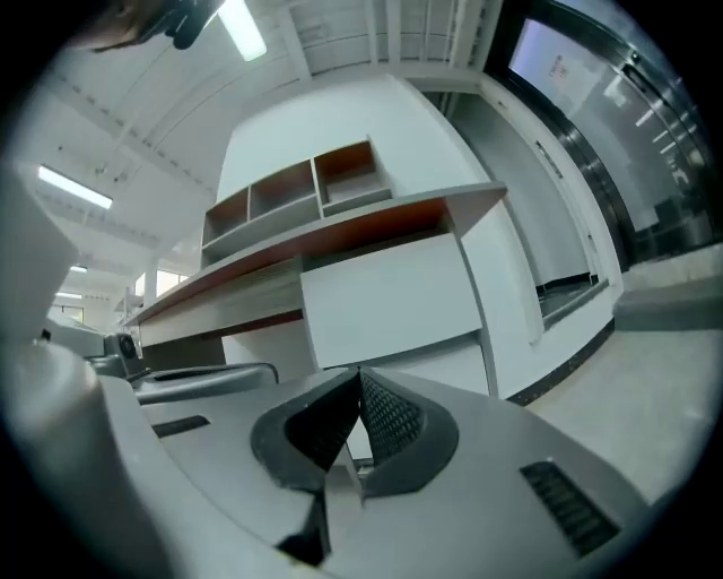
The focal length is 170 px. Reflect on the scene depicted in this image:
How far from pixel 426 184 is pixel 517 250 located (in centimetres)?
49.0

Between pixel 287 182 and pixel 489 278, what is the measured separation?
3.124 ft

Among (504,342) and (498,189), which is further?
(504,342)

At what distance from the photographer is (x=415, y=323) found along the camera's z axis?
18.5cm

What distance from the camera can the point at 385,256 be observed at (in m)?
0.202

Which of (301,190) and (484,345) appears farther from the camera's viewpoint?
(301,190)

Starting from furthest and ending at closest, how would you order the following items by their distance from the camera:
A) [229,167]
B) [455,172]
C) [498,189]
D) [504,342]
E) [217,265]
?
[229,167], [455,172], [504,342], [217,265], [498,189]

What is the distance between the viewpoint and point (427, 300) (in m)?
0.187

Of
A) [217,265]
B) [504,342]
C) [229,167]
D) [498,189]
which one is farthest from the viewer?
[229,167]

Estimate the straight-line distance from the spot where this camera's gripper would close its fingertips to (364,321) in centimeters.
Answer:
8.8

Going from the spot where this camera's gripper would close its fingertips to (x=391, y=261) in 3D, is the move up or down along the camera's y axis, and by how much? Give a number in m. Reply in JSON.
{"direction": "up", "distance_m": 0.081}

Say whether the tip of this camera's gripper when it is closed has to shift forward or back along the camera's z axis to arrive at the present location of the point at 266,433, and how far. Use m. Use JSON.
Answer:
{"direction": "back", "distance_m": 0.062}

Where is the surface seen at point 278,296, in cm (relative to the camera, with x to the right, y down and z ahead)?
(-11.7, 1.6, 22.6)

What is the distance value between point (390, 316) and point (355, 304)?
0.042 m

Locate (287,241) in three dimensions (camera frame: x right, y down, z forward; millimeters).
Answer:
(-88, -53, 191)

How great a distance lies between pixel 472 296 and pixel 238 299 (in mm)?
328

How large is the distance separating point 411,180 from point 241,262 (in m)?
0.752

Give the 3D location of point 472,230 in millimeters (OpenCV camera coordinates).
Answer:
(458, -228, 614)

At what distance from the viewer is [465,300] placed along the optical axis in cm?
18.1

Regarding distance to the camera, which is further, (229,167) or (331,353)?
(229,167)

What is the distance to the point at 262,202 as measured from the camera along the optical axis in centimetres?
69.4

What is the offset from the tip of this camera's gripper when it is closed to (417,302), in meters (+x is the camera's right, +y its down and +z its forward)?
(0.071, -0.034, 0.082)

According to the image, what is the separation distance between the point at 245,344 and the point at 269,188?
0.706m

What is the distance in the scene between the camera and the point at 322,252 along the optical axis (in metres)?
0.239

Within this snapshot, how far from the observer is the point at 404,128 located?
731mm

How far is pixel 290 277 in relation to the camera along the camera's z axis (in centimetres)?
22.6

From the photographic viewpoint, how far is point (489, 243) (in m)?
0.597
